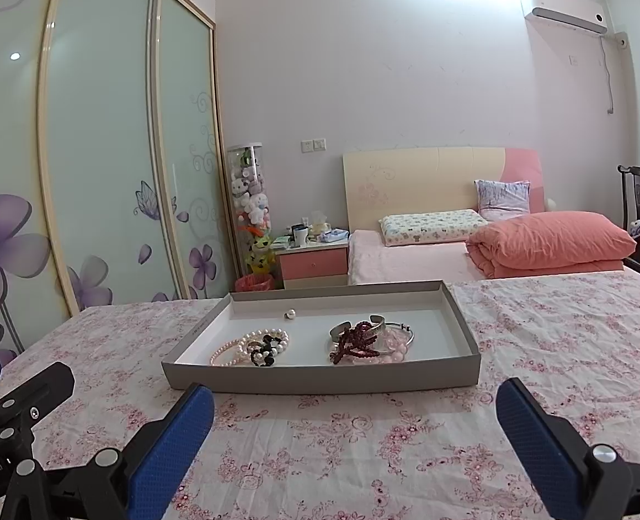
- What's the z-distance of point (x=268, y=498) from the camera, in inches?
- 7.6 inches
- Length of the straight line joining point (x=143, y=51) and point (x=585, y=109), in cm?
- 319.6 centimeters
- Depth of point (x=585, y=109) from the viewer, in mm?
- 1997 millimeters
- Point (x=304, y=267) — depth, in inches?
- 86.8 inches
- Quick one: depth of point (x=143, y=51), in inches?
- 54.2 inches
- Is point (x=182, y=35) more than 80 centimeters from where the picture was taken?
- yes
